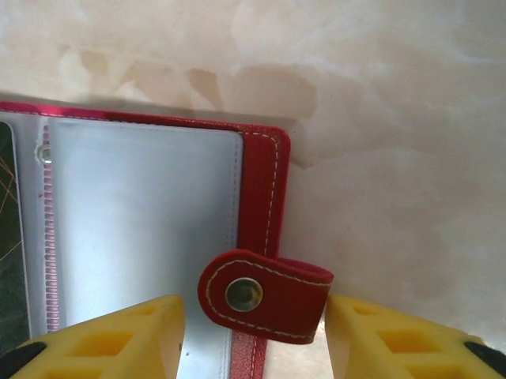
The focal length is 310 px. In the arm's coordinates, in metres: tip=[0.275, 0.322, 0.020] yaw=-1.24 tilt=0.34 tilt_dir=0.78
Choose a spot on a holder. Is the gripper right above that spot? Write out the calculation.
Holder: at (257, 181)
Spot straight below the gripper: (255, 310)
Offset right in the picture ~ -0.001 m
Offset up in the picture ~ 0.037 m
Picture right, in the arm's axes = (cos(yaw), sin(yaw)) = (cos(-1.24), sin(-1.24)) = (0.325, -0.946)
Picture up, in the arm's axes = (-sin(yaw), cos(yaw)) = (0.946, 0.325)
Move = offset right * picture right + offset up * picture up = -0.001 * (0.325, -0.946) + 0.037 * (0.946, 0.325) = (0.035, 0.013) m
Target = tip + move = (0.275, 0.322) + (0.035, 0.013) = (0.310, 0.335) m
Distance to move = sqrt(0.035**2 + 0.013**2) = 0.037 m
Lined up (within 0.02 m)? 0.037 >= 0.02, so no
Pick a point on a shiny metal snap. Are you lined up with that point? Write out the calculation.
Shiny metal snap: at (243, 294)
Spot straight below the gripper: (255, 310)
Offset right in the picture ~ -0.002 m
Offset up in the picture ~ 0.008 m
Picture right, in the arm's axes = (cos(yaw), sin(yaw)) = (cos(-1.24), sin(-1.24)) = (0.325, -0.946)
Picture up, in the arm's axes = (-sin(yaw), cos(yaw)) = (0.946, 0.325)
Move = offset right * picture right + offset up * picture up = -0.002 * (0.325, -0.946) + 0.008 * (0.946, 0.325) = (0.007, 0.004) m
Target = tip + move = (0.275, 0.322) + (0.007, 0.004) = (0.282, 0.326) m
Distance to move = sqrt(0.007**2 + 0.004**2) = 0.008 m
Lined up (within 0.02 m)? 0.008 < 0.02, so yes
